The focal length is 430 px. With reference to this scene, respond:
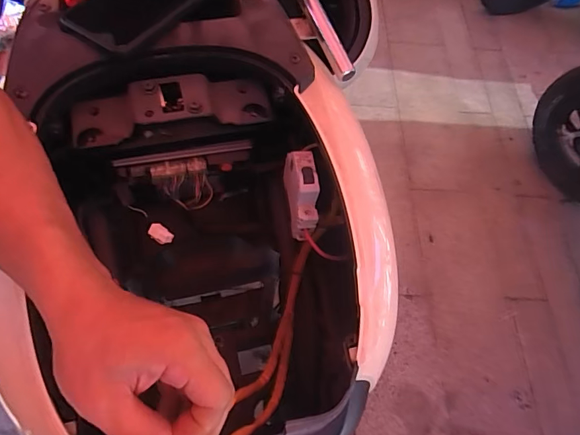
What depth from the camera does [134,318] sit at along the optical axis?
0.796 feet

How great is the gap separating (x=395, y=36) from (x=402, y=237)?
73.1cm

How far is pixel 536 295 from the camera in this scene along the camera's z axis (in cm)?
103.3

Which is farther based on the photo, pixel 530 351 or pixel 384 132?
pixel 384 132

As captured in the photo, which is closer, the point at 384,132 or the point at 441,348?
the point at 441,348

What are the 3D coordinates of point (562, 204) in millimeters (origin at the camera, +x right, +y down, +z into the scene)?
(723, -34, 1155)

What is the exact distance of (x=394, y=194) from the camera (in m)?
1.136

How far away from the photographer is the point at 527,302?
1022mm

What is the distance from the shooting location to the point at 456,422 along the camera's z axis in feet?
2.867

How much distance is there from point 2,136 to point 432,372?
0.888 metres

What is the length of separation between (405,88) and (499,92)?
0.984 ft

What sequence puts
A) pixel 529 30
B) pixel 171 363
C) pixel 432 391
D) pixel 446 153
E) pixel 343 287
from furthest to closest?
pixel 529 30 > pixel 446 153 > pixel 432 391 > pixel 343 287 > pixel 171 363

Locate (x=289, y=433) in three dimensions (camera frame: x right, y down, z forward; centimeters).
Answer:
(-0.1, 16.0, 31.9)

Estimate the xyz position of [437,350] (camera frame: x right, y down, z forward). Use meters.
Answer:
(0.320, 0.289, 0.938)

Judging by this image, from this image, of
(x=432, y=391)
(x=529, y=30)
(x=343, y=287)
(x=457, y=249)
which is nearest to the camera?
(x=343, y=287)

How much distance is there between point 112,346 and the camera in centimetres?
23.2

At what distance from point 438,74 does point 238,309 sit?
1.037 meters

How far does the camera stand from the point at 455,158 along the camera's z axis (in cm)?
120.2

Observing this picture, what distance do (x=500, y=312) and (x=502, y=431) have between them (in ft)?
0.837

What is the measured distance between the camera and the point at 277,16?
40.4 cm

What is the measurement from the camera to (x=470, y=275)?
103.9cm

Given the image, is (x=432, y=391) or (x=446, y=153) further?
(x=446, y=153)

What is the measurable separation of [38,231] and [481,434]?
36.11 inches
